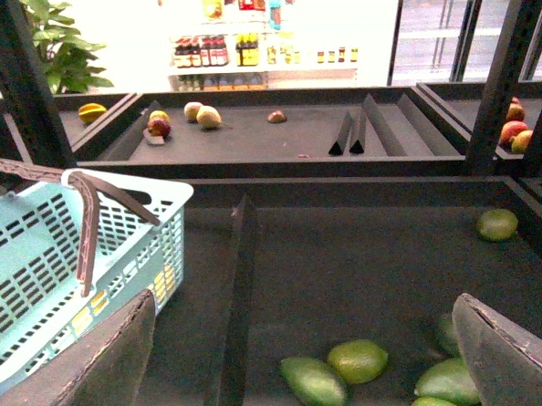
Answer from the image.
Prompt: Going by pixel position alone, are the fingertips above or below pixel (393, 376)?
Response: above

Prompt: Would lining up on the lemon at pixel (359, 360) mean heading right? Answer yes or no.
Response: yes

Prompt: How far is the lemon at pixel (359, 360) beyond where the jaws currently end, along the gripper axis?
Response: around 0.256 m

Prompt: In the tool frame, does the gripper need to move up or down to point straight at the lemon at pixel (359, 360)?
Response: down

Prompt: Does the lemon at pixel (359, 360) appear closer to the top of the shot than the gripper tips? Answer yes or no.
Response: no

